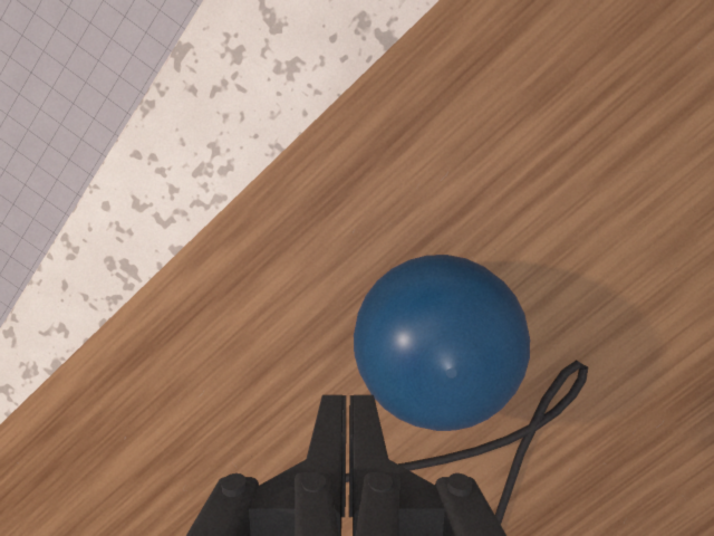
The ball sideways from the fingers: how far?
1.3 inches to the right
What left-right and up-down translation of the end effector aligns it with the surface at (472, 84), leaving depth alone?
2.3 inches to the right, 3.8 inches up
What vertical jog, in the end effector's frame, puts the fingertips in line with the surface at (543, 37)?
4.6 inches up
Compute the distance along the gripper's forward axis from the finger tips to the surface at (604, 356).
4.3 inches
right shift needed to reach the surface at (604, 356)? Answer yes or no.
yes
